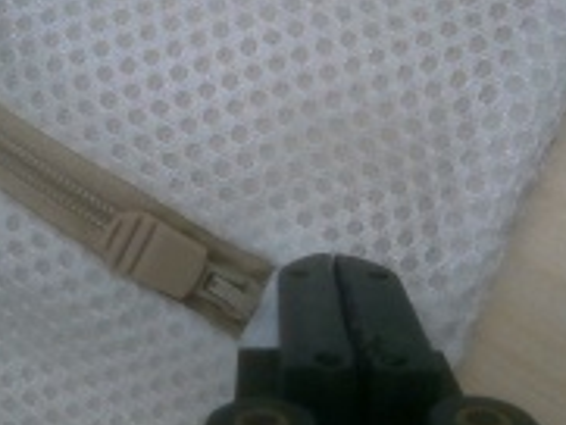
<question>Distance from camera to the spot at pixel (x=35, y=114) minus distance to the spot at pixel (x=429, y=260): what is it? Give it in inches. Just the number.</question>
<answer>0.8</answer>
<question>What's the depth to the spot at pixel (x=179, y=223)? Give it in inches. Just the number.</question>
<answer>4.6</answer>
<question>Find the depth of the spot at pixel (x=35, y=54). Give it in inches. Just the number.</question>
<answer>4.9</answer>
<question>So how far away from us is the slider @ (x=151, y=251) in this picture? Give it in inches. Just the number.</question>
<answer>4.5</answer>
